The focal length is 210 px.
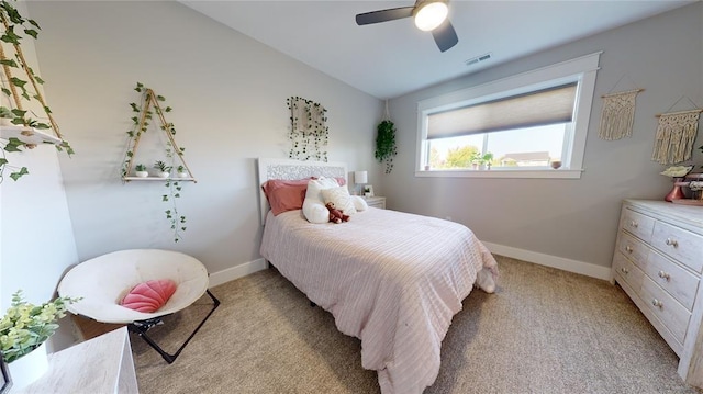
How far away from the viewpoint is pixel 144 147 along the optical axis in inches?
64.3

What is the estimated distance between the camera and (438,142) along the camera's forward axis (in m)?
3.31

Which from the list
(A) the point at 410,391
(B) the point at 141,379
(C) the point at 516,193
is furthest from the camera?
(C) the point at 516,193

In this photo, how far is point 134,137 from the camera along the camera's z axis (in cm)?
157

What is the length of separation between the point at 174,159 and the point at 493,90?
3533 millimetres

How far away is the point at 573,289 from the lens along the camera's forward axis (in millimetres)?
1956

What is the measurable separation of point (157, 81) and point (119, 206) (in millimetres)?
1021

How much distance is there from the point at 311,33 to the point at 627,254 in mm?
3513

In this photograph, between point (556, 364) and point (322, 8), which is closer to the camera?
point (556, 364)

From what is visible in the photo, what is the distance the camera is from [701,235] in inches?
45.3

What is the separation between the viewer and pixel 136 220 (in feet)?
5.39

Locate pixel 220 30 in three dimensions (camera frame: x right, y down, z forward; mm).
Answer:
(-1217, -1548, 1926)

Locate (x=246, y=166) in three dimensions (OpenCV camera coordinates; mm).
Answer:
(-1105, -324, 2189)

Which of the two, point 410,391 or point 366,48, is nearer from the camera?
point 410,391

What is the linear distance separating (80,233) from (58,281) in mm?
388

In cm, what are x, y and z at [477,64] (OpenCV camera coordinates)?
(152, -160, 251)

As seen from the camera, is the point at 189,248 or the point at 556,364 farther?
the point at 189,248

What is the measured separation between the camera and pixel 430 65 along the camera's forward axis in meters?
2.54

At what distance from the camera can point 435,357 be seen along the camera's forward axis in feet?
3.21

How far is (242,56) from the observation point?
207 cm

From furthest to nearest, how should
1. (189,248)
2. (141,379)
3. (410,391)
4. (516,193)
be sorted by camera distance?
1. (516,193)
2. (189,248)
3. (141,379)
4. (410,391)

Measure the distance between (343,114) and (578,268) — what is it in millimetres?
3374

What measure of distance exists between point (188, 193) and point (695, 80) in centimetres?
434
